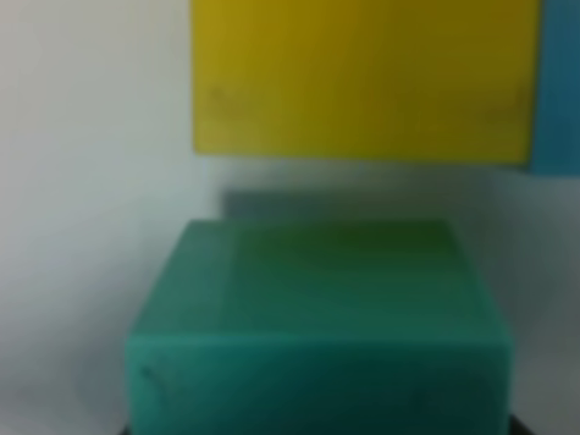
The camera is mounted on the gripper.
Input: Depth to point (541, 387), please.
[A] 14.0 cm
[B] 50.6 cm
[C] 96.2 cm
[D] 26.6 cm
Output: [A]
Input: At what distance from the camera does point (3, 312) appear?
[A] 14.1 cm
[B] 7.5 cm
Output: [A]
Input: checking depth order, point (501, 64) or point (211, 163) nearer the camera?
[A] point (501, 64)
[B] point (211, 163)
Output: [A]
